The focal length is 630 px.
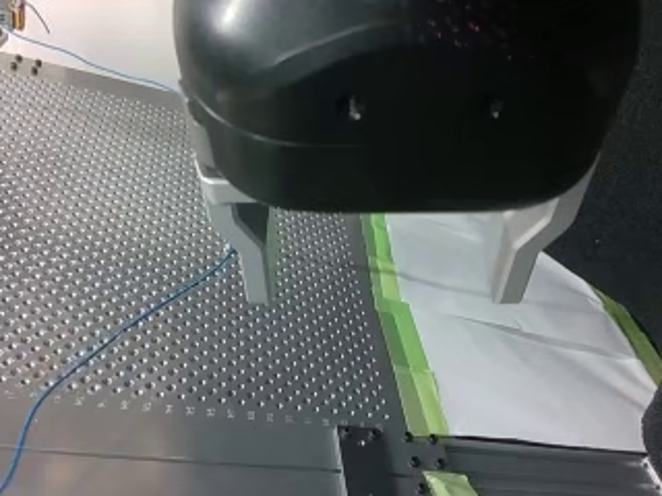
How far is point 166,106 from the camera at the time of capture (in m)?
1.053

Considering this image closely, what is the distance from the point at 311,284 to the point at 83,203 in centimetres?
30.3

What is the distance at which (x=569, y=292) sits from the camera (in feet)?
3.367

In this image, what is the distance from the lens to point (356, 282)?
2.781ft

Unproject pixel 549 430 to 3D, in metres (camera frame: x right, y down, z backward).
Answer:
(0.262, 0.220, -0.750)

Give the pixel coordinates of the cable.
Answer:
[127,327]

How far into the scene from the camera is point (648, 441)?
30.91 inches

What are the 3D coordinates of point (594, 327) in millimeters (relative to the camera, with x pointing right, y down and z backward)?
(406, 123, -966)

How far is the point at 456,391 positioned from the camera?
74.6 cm

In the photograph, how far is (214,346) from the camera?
679 mm

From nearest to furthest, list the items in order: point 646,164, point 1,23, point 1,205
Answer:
point 1,205
point 1,23
point 646,164

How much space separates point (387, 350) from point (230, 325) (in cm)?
19.4

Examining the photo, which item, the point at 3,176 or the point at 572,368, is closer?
the point at 3,176

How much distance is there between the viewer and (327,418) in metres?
0.651

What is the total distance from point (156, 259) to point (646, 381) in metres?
0.701

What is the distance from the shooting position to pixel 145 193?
2.792ft

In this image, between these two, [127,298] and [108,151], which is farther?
[108,151]

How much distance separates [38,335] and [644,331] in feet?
2.879
